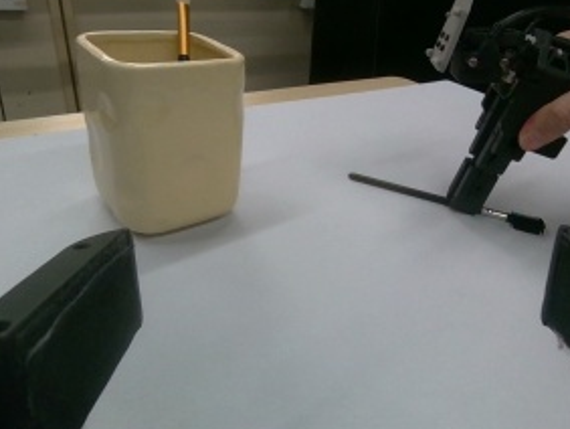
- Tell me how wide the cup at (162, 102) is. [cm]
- Something like 9.1 cm.
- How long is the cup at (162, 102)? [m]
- Estimated 0.135 m.
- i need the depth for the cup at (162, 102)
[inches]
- 9.2 in or so.
